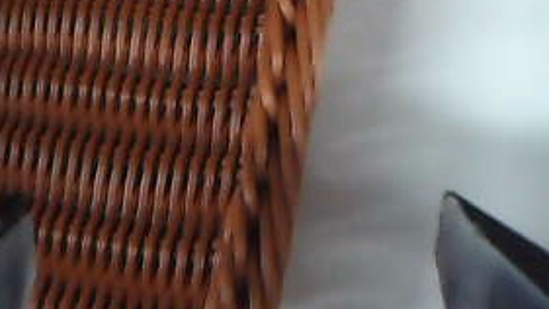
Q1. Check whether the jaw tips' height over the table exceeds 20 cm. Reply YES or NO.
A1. NO

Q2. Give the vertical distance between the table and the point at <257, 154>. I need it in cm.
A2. 6.3 cm

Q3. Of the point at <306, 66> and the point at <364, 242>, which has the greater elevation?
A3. the point at <306, 66>

